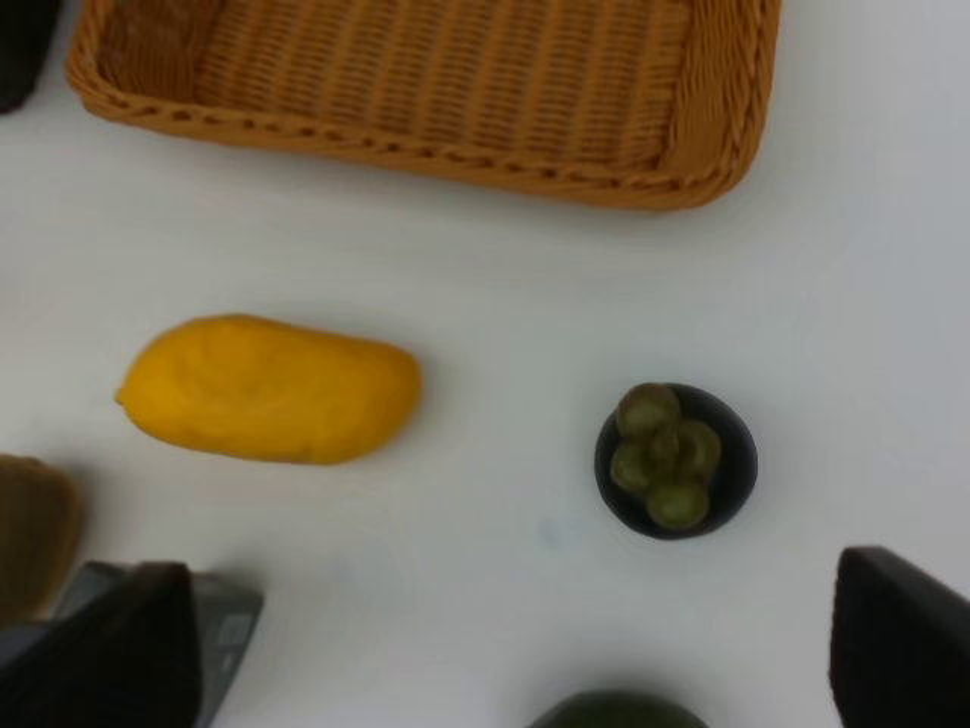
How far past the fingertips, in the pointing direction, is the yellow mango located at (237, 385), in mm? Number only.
248
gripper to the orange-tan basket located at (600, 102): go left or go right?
right
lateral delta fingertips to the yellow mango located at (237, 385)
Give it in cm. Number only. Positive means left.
+9.7
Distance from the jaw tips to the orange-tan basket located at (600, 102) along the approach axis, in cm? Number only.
37.3
